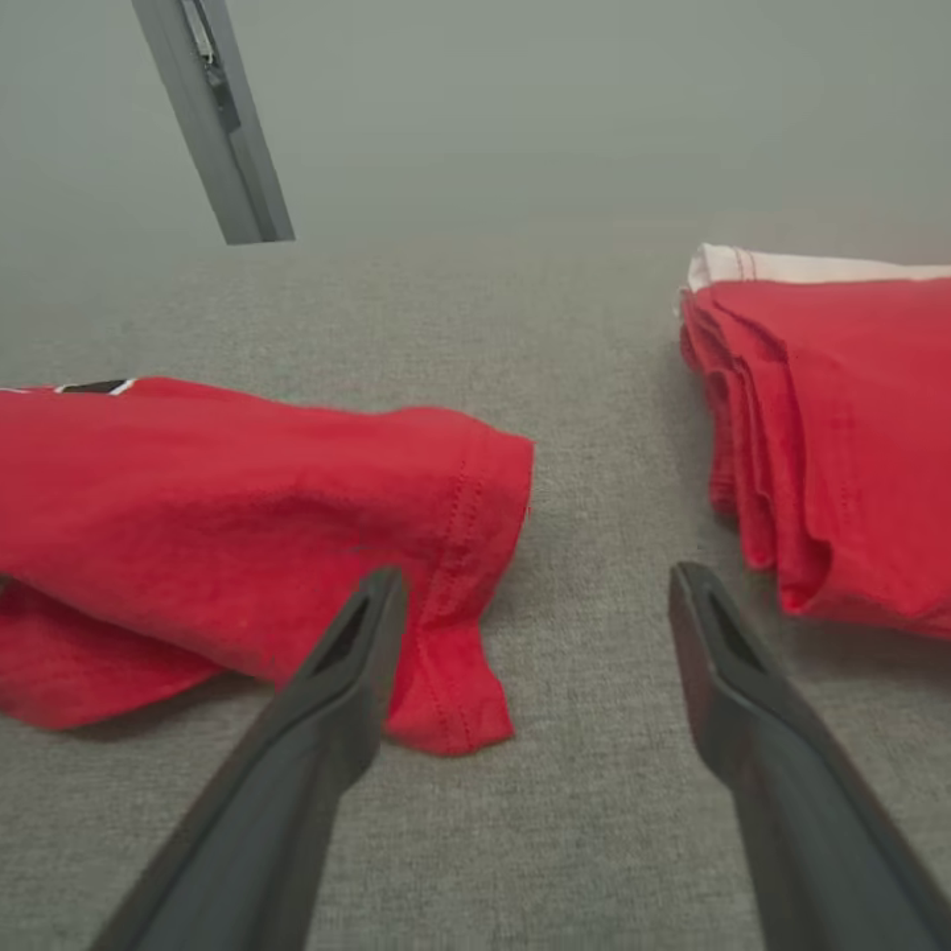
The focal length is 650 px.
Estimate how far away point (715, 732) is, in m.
0.083
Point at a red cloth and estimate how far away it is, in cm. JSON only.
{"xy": [185, 510], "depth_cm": 14.1}
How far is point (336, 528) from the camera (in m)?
0.151
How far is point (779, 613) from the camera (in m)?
0.180
